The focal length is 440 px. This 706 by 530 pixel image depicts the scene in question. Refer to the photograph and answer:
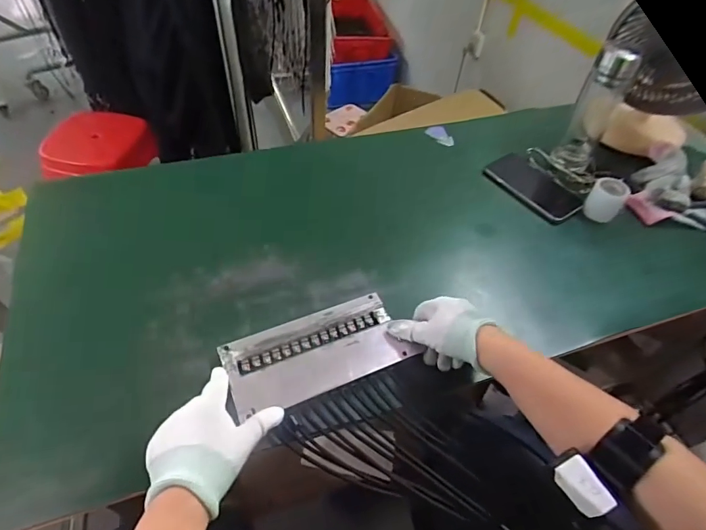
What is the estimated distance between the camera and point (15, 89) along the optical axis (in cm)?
215.0

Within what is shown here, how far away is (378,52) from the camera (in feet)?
7.249

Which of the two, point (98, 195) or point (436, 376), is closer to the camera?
point (436, 376)

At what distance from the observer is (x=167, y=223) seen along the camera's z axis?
0.680 metres

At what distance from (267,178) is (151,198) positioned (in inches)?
7.18

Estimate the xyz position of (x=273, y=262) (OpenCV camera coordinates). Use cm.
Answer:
(-10.8, -0.4, 59.2)

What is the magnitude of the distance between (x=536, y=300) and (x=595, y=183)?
253mm

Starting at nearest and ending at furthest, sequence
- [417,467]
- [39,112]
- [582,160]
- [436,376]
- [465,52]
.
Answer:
[417,467], [436,376], [582,160], [465,52], [39,112]

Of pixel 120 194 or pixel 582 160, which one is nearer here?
pixel 120 194

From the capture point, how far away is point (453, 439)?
45.8 cm

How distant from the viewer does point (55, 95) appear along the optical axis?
2.221 m

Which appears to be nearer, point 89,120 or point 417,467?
point 417,467

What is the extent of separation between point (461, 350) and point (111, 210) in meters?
0.545

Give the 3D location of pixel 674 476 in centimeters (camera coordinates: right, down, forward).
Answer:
(23.9, 15.8, 32.5)

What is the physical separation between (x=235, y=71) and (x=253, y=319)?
26.36 inches

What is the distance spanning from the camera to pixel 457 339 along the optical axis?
0.446 m

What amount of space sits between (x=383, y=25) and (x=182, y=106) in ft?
5.033

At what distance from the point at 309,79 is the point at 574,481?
116.3 cm

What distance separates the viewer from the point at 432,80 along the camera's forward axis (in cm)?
194.4

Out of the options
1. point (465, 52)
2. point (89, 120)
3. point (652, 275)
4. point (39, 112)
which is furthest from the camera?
point (39, 112)

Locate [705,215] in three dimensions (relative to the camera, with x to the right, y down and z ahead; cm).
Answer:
(56.2, -7.9, 69.5)

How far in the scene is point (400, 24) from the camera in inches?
85.80

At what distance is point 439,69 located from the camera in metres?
1.890
